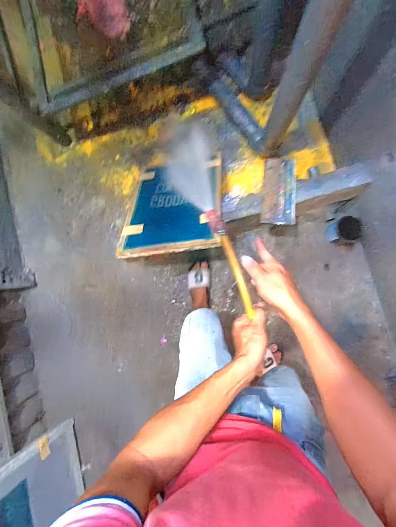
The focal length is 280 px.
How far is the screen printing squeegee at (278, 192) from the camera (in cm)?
108.7
